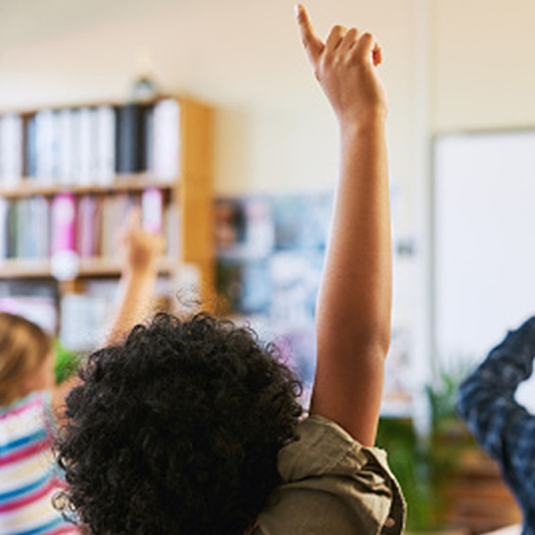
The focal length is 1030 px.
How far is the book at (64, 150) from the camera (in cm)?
498.0
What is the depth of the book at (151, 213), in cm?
482.4
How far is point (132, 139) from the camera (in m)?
4.852
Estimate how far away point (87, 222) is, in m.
4.984
